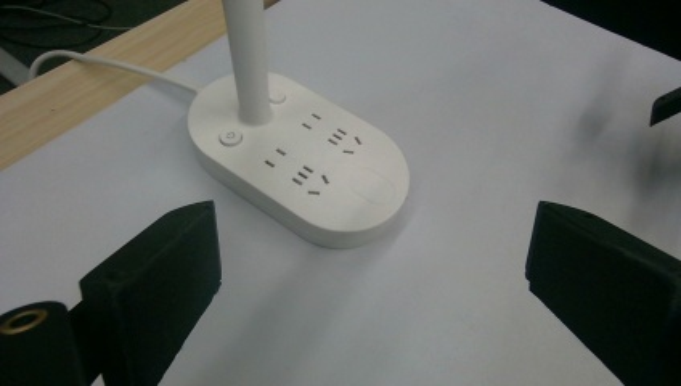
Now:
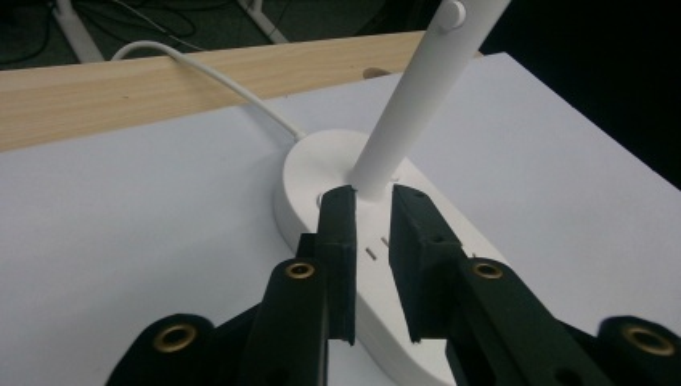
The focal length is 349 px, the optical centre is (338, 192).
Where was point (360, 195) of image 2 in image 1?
[252, 123]
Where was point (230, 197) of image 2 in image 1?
[161, 159]
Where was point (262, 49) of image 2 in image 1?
[156, 20]
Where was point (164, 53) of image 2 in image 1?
[69, 59]
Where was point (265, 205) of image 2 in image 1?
[191, 156]
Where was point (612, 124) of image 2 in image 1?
out of view
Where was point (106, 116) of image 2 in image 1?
[44, 131]
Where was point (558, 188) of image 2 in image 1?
[449, 55]
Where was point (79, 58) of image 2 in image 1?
[11, 81]
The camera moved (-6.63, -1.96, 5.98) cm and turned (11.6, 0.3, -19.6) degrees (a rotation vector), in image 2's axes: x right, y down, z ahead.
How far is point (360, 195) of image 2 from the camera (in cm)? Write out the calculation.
Match in image 1: (252, 123)
Lens distortion: small
With the camera's turn undone = (252, 123) rotated by (-11.6, -0.3, 19.6) degrees = (268, 169)
Disparity in x = 268 - 360 = -92 px
Pixels from centre = 268 - 338 = -70 px
Depth = (focal length · move right - pixels from centre · move ahead) / disparity = (349 · (-6.63) - (-70) · 5.98) / (-92) = (-2313.87 - (-418.6)) / (-92) = -1895.27 / (-92) = 20.6 cm
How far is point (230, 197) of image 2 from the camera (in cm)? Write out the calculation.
Match in image 1: (161, 159)
Lens distortion: small
With the camera's turn undone = (161, 159) rotated by (-11.6, -0.3, 19.6) degrees = (171, 171)
Disparity in x = 171 - 230 = -59 px
Pixels from centre = 171 - 338 = -167 px
Depth = (focal length · move right - pixels from centre · move ahead) / disparity = (349 · (-6.63) - (-167) · 5.98) / (-59) = (-2313.87 - (-998.66)) / (-59) = -1315.21 / (-59) = 22.3 cm
